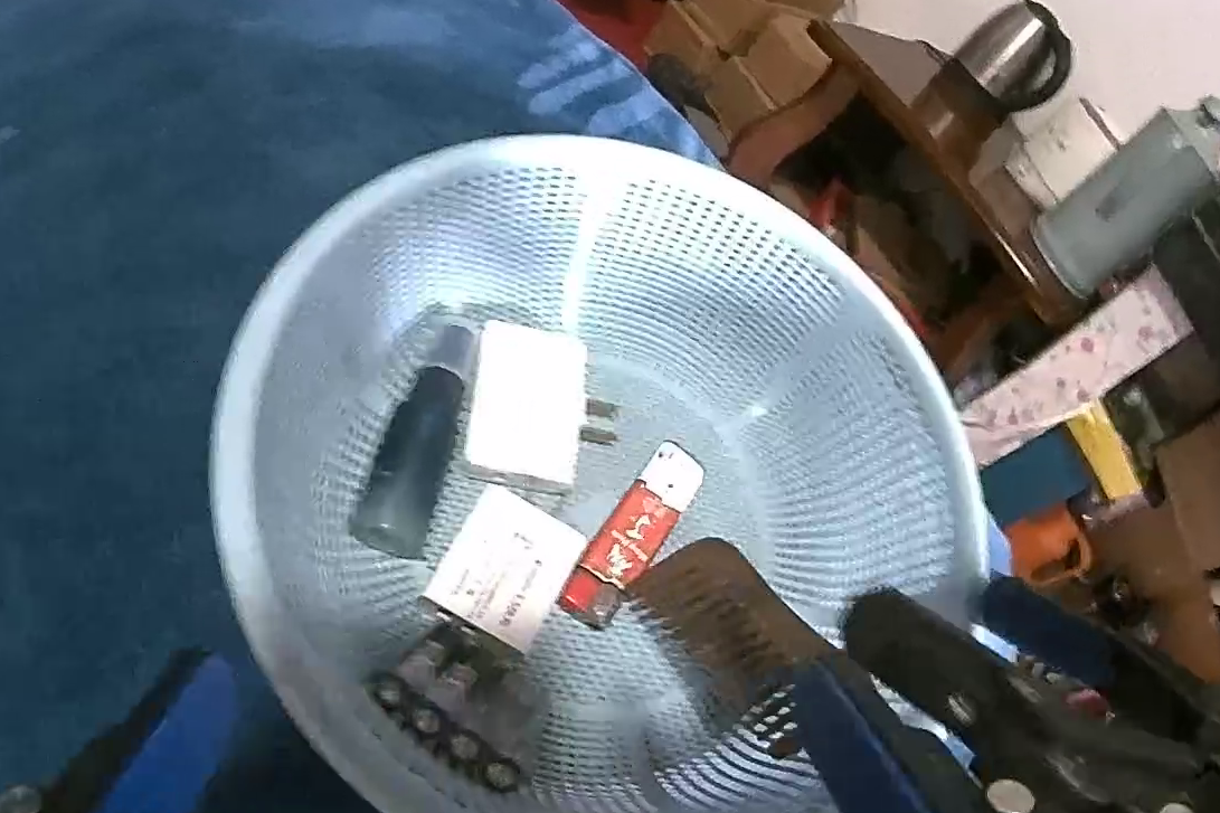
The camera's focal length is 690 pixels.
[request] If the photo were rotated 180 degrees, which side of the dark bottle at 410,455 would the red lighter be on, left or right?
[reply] Left.
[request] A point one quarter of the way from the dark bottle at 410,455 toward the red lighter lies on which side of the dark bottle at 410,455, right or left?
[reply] Right.
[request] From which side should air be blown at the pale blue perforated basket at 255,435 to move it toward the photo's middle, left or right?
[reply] Left.
